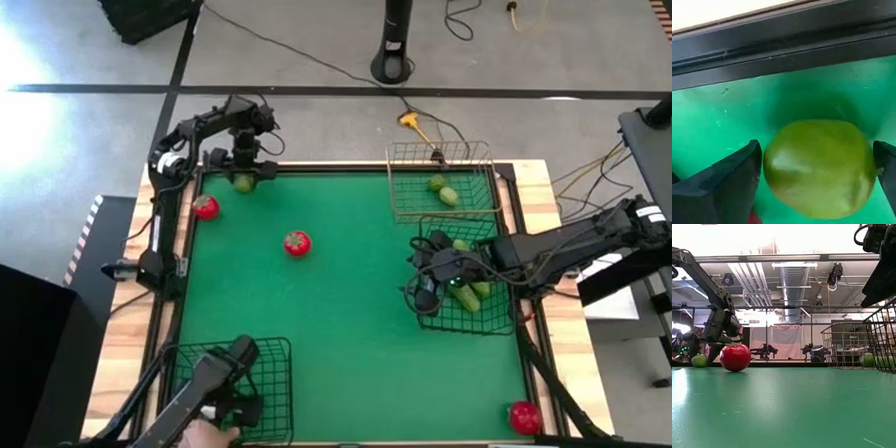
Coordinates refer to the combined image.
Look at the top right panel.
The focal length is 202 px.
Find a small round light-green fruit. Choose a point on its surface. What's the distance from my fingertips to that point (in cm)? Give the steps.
Where the fingertips would meet: pixel (819, 149), depth ≈ 11.0 cm
Small round light-green fruit: pixel (818, 168), depth ≈ 8.9 cm
Forward = object depth - fingertip depth = 8.9 - 11.0 = -2.1 cm
Right of the fingertips ≈ -0.2 cm
Down from the fingertips ≈ 0.5 cm
Distance = √(forward² + right² + down²) = √((-2.1)² + (-0.2)² + 0.5²) = 2.2 cm
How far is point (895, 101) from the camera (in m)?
0.092
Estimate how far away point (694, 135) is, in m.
0.124
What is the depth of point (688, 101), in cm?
10.8
